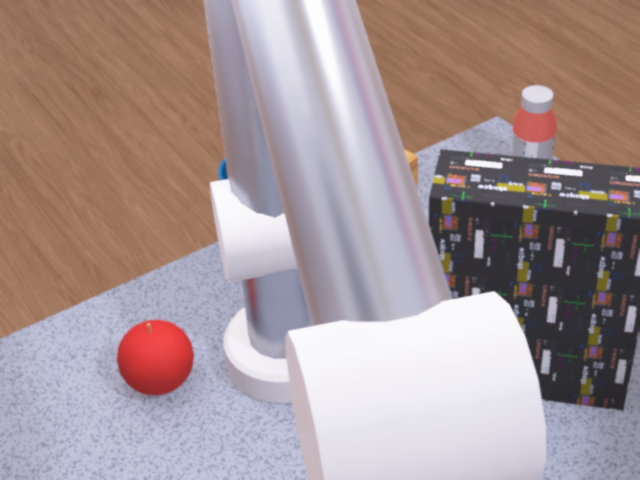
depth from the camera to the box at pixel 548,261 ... 87.5 cm
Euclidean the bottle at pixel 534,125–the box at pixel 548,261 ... 29.6 cm
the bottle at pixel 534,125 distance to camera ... 113.8 cm
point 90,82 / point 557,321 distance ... 234.1 cm
